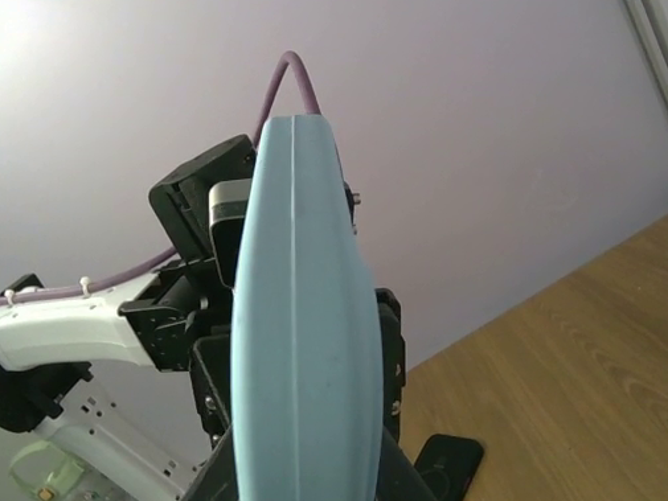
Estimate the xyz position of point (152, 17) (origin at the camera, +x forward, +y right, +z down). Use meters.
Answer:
(0.656, -0.234, -0.301)

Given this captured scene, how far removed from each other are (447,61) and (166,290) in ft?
1.73

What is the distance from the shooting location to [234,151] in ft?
0.97

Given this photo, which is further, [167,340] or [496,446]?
[496,446]

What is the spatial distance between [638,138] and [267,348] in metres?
0.87

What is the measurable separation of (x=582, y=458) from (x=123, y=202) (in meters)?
0.65

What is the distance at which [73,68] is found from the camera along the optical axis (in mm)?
665

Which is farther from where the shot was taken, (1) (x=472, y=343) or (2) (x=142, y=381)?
(2) (x=142, y=381)

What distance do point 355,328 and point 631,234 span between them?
0.89 m

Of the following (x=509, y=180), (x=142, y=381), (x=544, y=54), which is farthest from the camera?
(x=142, y=381)

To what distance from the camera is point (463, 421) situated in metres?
0.65

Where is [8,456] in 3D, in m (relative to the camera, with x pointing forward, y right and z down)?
(0.871, -0.575, 0.365)

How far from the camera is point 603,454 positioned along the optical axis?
51.2 centimetres

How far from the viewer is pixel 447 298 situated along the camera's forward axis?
828mm

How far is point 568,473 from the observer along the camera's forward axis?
51.5cm

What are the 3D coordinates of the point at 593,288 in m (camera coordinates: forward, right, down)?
(0.717, 0.351, 0.052)

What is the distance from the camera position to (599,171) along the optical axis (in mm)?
787

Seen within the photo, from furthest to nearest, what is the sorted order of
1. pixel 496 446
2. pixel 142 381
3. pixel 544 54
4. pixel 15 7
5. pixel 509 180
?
pixel 142 381, pixel 509 180, pixel 544 54, pixel 15 7, pixel 496 446

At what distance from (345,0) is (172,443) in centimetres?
75.4

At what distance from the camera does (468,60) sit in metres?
0.72

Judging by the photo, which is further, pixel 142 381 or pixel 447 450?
pixel 142 381

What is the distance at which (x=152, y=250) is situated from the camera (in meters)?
0.76

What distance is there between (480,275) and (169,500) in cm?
54.8
